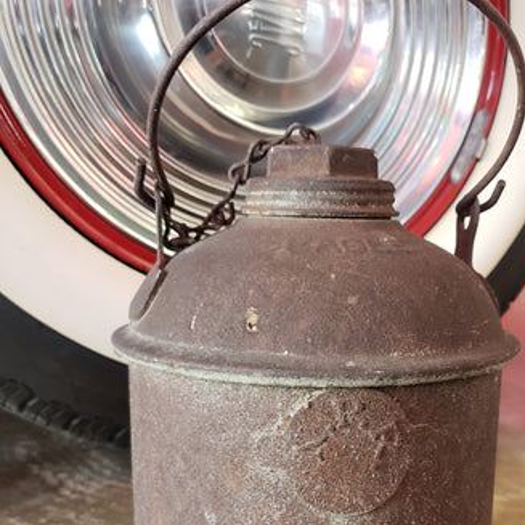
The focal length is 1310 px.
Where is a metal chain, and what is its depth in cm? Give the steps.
Position in the image: (227, 203)
Edge pixels: (169, 248), (302, 124)
Size in the image = √((302 - 169)² + (248 - 124)²) = 182 px
True size ≈ 9.6 cm
Depth = focal length × true size / size in the image = 1310 × 9.6 / 182 = 69.1 cm
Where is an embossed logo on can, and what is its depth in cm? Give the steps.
Position in the image: (349, 450)
Edge pixels: (325, 511), (373, 390)
Size in the image = √((373 - 325)² + (511 - 390)²) = 130 px
True size ≈ 5.8 cm
Depth = focal length × true size / size in the image = 1310 × 5.8 / 130 = 58.4 cm
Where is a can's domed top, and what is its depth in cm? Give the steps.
Position in the image: (317, 289)
Edge pixels: (143, 286), (490, 293)
Size in the image = √((490 - 143)² + (293 - 286)²) = 347 px
True size ≈ 15.7 cm
Depth = focal length × true size / size in the image = 1310 × 15.7 / 347 = 59.3 cm
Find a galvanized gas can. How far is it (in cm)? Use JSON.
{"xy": [313, 471], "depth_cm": 58.6}
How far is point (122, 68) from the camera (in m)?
0.777
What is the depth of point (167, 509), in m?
0.622
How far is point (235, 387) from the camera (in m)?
0.584
